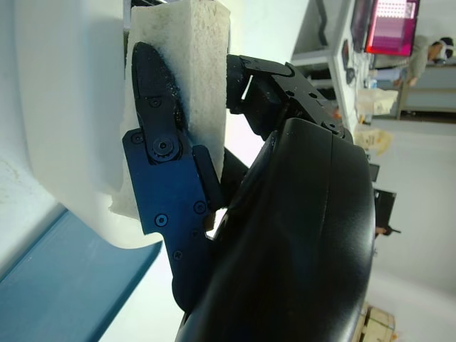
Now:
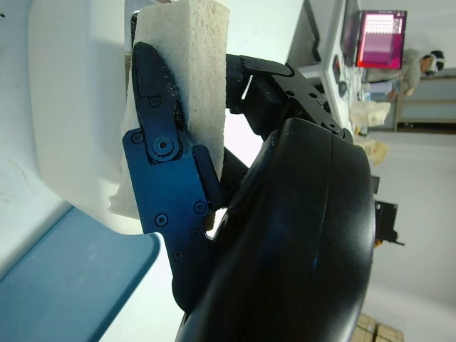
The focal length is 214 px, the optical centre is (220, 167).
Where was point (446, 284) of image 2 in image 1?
[439, 272]
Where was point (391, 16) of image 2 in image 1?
[404, 0]
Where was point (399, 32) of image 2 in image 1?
[411, 17]
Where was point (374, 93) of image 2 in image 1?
[380, 80]
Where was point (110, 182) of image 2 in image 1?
[108, 195]
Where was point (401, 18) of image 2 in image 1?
[414, 2]
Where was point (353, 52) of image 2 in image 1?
[362, 37]
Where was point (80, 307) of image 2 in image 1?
[81, 305]
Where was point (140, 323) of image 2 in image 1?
[141, 317]
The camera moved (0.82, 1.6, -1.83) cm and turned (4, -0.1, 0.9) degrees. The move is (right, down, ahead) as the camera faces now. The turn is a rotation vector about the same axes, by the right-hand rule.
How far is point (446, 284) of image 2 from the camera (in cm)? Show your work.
Same point in image 1: (439, 272)
Lens distortion: too large to triangulate
Estimated depth: about 260.0 cm
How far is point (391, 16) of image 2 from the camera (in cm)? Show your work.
Same point in image 1: (404, 0)
Lens distortion: too large to triangulate
Estimated depth: about 120.5 cm
